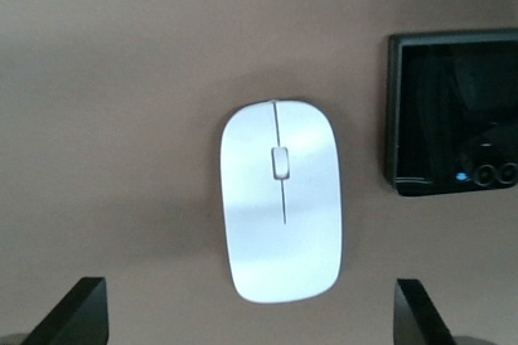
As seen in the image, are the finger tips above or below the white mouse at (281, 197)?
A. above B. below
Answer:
B
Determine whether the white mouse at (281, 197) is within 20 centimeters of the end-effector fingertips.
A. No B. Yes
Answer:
B
